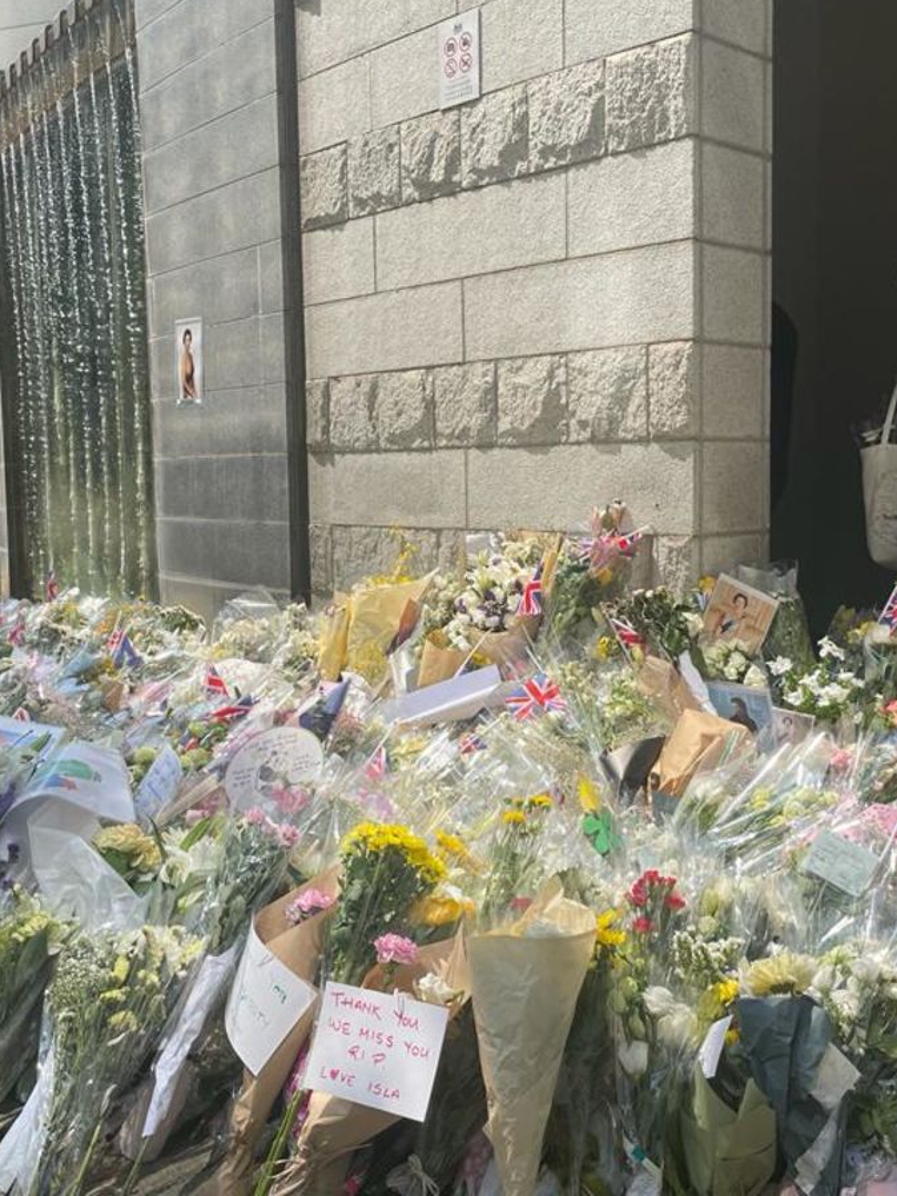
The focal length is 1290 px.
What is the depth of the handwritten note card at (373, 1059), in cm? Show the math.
Edges: (313, 1033), (438, 1065)
Real size ~ 21.2 cm
Size in pixels = sqrt((438 - 313)**2 + (1065 - 1033)**2) = 129 px
Distance = focal length * real size / size in pixels = 1290 * 21.2 / 129 = 212.0 cm
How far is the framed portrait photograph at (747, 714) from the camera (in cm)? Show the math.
Edges: (707, 684), (773, 734)
Real size ~ 26.2 cm
Size in pixels = sqrt((773 - 707)**2 + (734 - 684)**2) = 83 px
Distance = focal length * real size / size in pixels = 1290 * 26.2 / 83 = 407.2 cm
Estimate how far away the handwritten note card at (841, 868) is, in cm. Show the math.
Edges: (809, 845), (873, 879)
Real size ~ 14.6 cm
Size in pixels = sqrt((873 - 809)**2 + (879 - 845)**2) = 72 px
Distance = focal length * real size / size in pixels = 1290 * 14.6 / 72 = 261.6 cm
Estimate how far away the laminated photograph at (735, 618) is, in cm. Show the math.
Edges: (706, 602), (771, 628)
Real size ~ 25.0 cm
Size in pixels = sqrt((771 - 706)**2 + (628 - 602)**2) = 70 px
Distance = focal length * real size / size in pixels = 1290 * 25.0 / 70 = 460.7 cm
